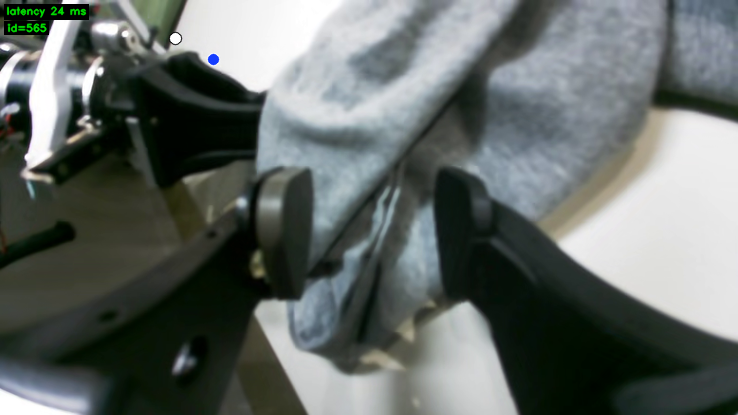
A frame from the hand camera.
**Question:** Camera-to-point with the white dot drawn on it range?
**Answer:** approximately 37.4 cm

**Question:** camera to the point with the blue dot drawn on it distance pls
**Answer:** approximately 31.0 cm

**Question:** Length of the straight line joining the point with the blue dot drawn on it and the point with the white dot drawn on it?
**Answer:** approximately 11.4 cm

